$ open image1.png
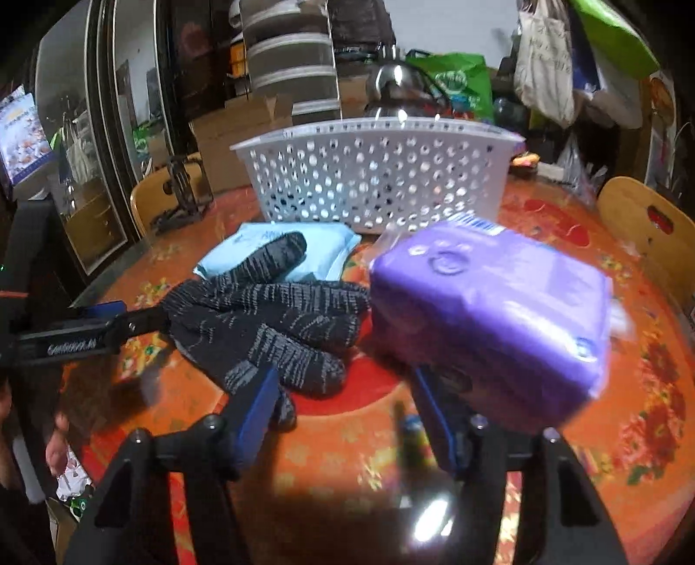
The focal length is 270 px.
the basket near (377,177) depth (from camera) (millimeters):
222
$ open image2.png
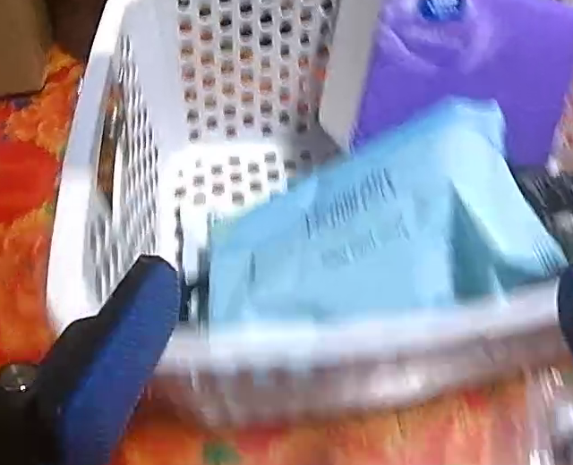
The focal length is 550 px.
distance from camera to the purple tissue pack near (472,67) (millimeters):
240
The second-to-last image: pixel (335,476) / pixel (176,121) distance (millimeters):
1121
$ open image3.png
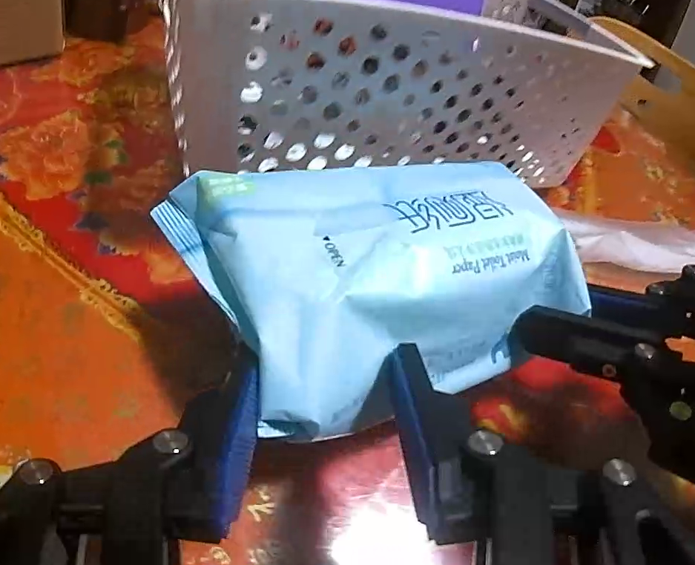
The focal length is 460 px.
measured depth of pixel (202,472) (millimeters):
74
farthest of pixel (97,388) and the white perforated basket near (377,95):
white perforated basket near (377,95)
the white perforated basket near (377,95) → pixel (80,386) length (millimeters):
176
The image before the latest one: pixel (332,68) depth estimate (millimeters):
282
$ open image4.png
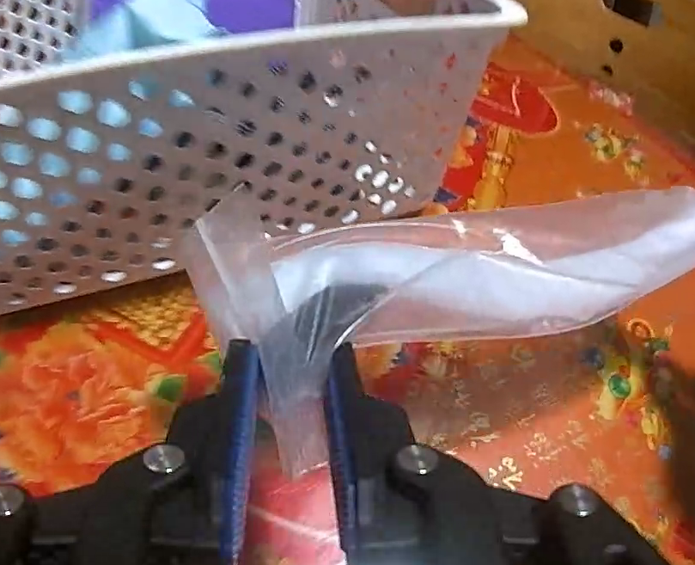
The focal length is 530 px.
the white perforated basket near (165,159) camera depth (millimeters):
171
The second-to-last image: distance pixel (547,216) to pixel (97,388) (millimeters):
189
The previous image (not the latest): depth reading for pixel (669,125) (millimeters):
688
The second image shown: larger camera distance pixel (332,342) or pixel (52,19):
pixel (52,19)
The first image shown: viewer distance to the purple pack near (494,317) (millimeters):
90
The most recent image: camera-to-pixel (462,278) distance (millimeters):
147
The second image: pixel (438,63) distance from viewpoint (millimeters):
236
